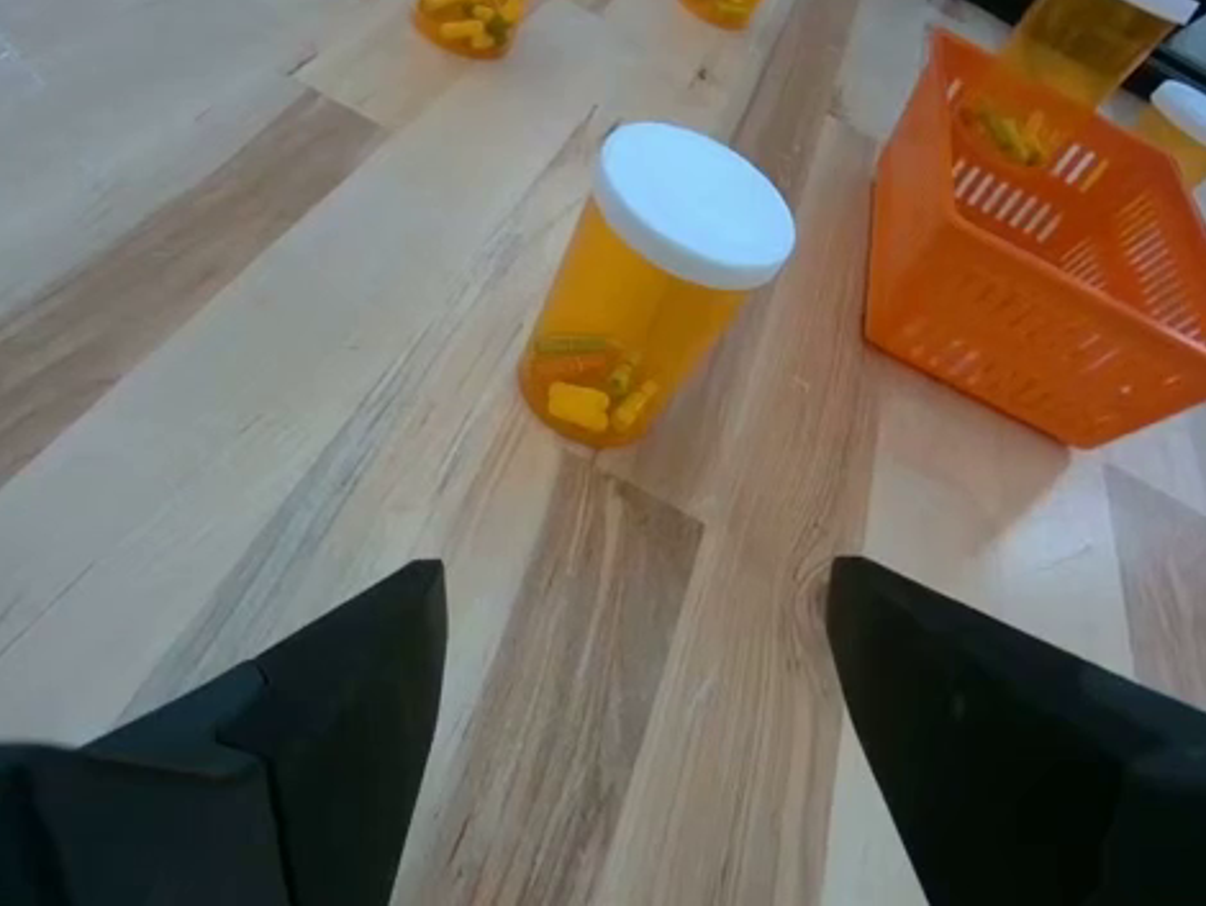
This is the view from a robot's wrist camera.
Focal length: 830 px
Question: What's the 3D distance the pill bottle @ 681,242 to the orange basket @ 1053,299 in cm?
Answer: 14.0

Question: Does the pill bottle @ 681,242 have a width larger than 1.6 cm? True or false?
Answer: True.

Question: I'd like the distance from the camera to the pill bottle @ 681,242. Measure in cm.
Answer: 16.0

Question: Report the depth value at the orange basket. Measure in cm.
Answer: 23.7

